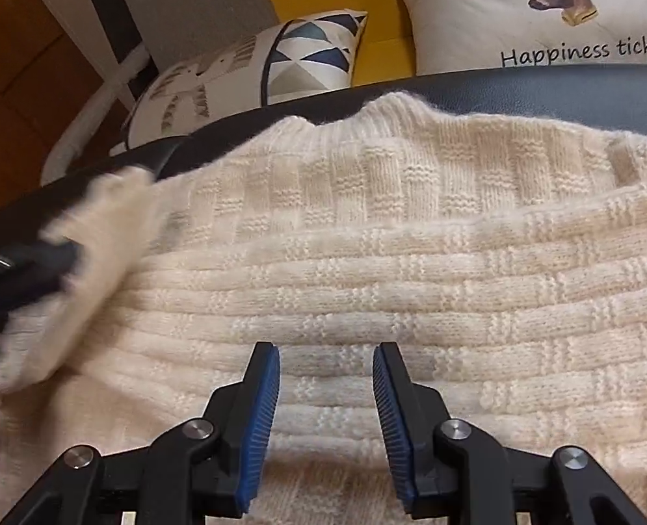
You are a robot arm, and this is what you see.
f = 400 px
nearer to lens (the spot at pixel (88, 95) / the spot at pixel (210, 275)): the spot at pixel (210, 275)
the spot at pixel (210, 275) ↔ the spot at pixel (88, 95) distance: 1.42 m
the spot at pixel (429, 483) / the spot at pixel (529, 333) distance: 0.09 m
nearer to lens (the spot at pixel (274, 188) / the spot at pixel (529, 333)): the spot at pixel (529, 333)
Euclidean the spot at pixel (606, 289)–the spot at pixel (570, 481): 0.10 m
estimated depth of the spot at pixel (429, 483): 0.07 m
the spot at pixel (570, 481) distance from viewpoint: 0.06 m
